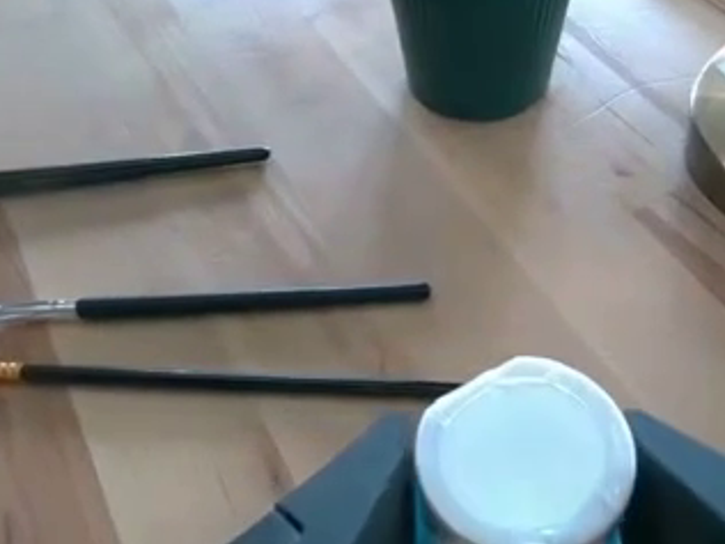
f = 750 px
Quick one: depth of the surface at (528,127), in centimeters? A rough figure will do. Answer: 27
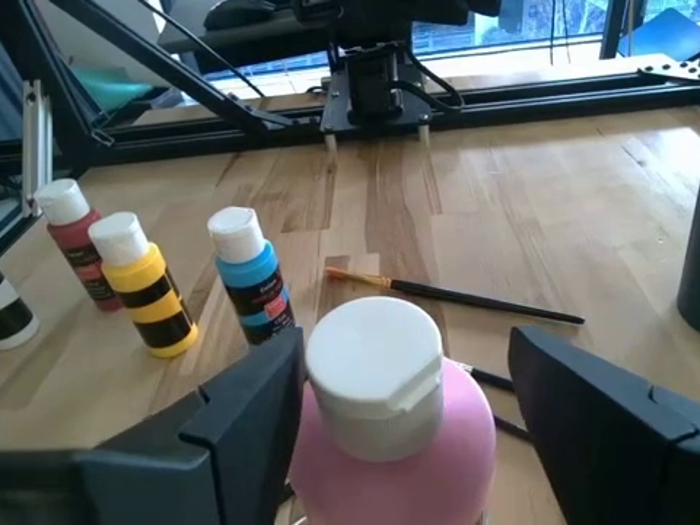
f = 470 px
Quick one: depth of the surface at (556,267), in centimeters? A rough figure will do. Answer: 34
